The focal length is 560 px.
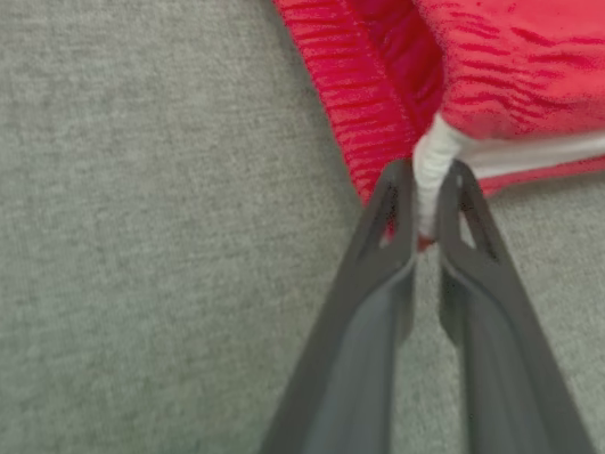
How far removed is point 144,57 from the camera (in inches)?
4.69

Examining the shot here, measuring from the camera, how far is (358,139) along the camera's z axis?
12.1 centimetres

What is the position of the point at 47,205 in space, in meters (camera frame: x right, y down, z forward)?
(-0.046, -0.004, 0.111)

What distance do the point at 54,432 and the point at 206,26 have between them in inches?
3.24

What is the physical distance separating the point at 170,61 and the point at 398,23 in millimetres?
53

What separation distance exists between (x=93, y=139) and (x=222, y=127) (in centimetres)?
2.4

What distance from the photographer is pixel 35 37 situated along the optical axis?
0.381 ft

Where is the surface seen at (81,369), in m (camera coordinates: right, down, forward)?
(-0.037, 0.024, 0.108)

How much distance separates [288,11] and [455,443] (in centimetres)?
10.2

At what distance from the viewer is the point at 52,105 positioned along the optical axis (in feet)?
0.374

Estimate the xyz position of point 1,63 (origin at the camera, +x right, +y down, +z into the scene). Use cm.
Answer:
(-5.7, -3.2, 11.4)

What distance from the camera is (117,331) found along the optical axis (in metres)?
0.110

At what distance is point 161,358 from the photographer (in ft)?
0.362

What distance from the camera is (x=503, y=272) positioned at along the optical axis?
0.076m

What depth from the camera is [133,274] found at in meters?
0.112

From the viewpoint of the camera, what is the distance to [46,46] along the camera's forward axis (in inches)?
4.57

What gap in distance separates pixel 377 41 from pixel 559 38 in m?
0.052

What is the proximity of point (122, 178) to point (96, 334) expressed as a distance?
29mm
